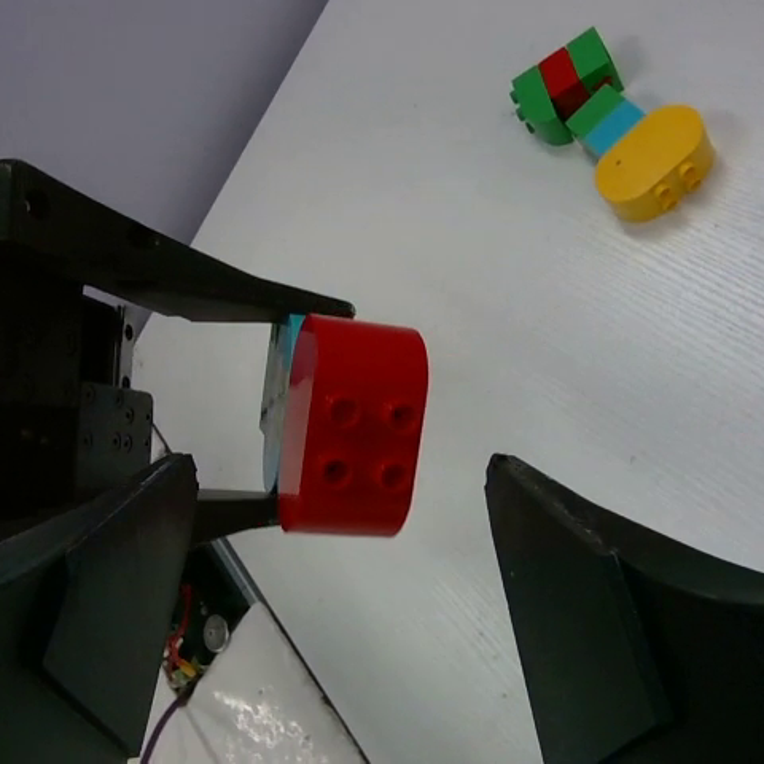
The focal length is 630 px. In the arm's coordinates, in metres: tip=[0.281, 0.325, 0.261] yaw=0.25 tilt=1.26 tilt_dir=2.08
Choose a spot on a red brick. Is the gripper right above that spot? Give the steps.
Red brick: pixel (352, 420)
Spot straight below the gripper: (391, 478)
Offset right in the image ≈ -0.004 m
Offset up in the image ≈ 0.014 m
Image right, in the arm's axes = (cos(yaw), sin(yaw)) = (cos(0.25), sin(0.25)) = (0.969, 0.247)
Image up, in the arm's axes = (-sin(yaw), cos(yaw)) = (-0.247, 0.969)
Move = offset right × image right + offset up × image up = -0.004 × (0.969, 0.247) + 0.014 × (-0.247, 0.969) = (-0.007, 0.013) m
Target = tip + move = (0.281, 0.325) + (-0.007, 0.013) = (0.274, 0.338) m
Distance to move = √((-0.007)² + 0.013²) = 0.015 m
Lined up (within 0.02 m)? 0.015 < 0.02, so yes
